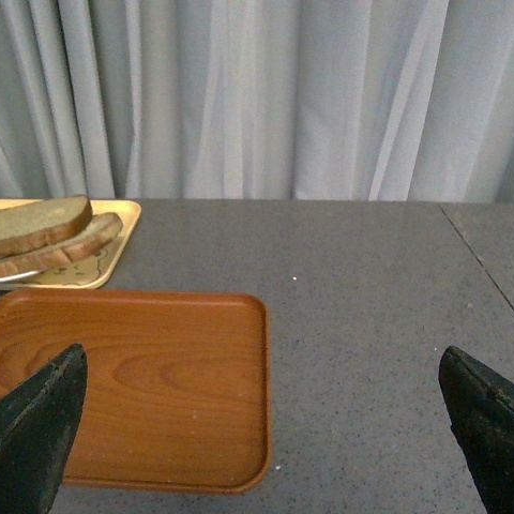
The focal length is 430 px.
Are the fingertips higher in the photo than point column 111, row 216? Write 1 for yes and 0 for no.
0
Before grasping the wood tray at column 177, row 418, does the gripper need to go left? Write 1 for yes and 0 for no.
1
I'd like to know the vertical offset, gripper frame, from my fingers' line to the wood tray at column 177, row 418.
down by 9.0 in
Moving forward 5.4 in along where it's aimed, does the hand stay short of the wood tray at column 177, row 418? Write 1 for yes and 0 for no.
1
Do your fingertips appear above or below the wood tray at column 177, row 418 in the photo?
above
